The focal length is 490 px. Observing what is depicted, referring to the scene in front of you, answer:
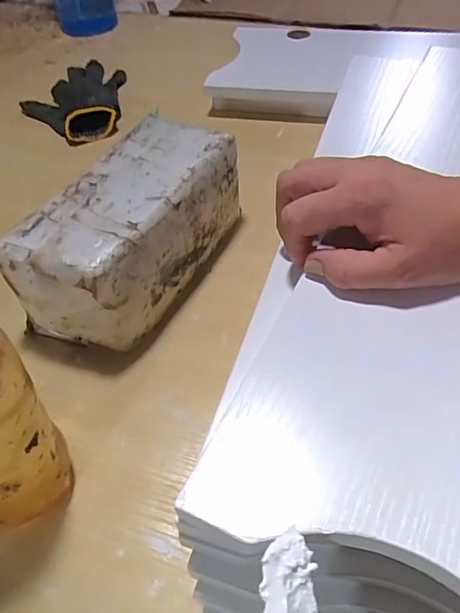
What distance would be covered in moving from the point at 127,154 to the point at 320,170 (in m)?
0.213

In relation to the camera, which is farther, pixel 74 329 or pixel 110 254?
pixel 74 329

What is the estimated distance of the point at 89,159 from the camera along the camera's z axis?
639 mm

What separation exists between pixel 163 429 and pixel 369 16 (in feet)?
4.532

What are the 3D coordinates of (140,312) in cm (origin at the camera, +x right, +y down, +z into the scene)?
(-7.1, 0.5, 39.4)

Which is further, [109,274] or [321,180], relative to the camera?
[109,274]

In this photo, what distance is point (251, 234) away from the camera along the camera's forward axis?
1.657 feet

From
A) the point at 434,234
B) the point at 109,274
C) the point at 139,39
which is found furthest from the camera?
the point at 139,39

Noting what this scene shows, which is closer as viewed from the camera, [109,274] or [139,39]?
[109,274]

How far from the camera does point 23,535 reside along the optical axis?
0.320 metres

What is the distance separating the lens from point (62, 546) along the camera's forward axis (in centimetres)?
31.4

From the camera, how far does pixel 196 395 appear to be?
38.4 centimetres

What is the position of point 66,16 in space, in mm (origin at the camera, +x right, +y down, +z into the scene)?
(-300, -533, 906)

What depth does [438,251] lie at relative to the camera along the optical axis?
254mm

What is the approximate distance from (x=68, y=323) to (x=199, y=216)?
0.461 feet

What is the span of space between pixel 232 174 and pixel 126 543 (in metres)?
0.320

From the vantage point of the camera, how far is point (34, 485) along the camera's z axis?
29.3 cm

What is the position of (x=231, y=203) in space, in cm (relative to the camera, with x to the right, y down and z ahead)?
(0.2, -10.1, 48.5)

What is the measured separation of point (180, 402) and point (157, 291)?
0.297 ft

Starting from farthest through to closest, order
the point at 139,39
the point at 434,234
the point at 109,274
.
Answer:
the point at 139,39
the point at 109,274
the point at 434,234

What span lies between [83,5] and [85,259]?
771 millimetres

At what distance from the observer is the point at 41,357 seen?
1.364 feet

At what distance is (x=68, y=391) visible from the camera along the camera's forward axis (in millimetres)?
391
